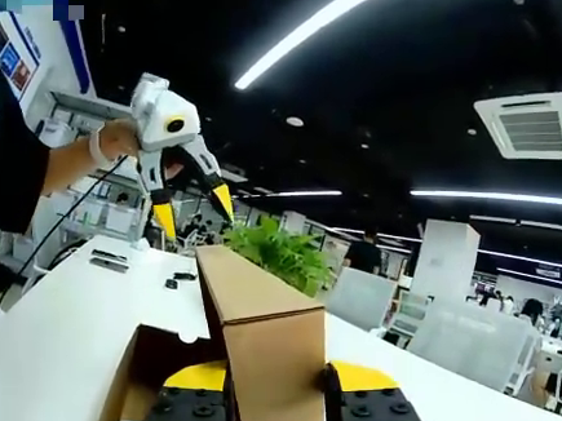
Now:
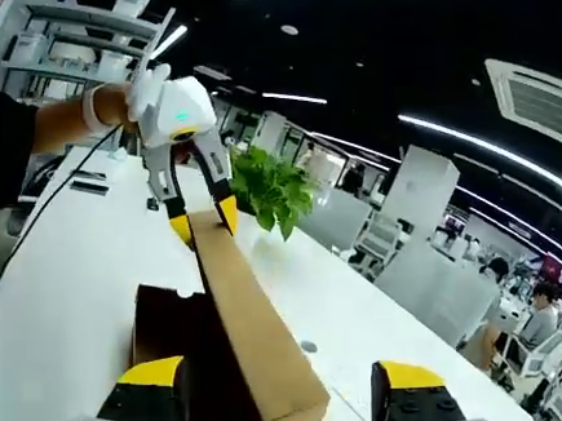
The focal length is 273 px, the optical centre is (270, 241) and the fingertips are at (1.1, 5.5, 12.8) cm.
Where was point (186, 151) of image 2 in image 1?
[177, 165]
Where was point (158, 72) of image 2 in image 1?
[158, 83]
